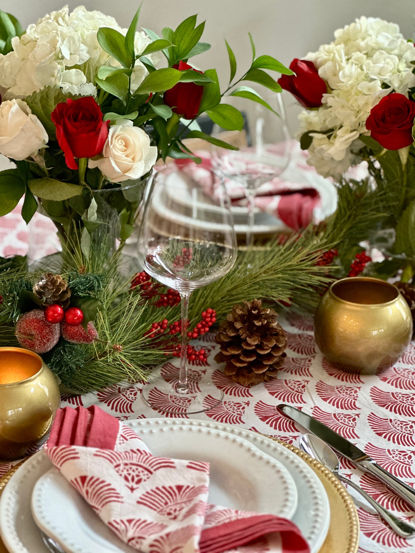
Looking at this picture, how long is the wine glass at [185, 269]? About 23.6cm.
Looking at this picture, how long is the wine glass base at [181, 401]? About 8.0cm.
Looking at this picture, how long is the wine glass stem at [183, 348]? About 9.7cm.
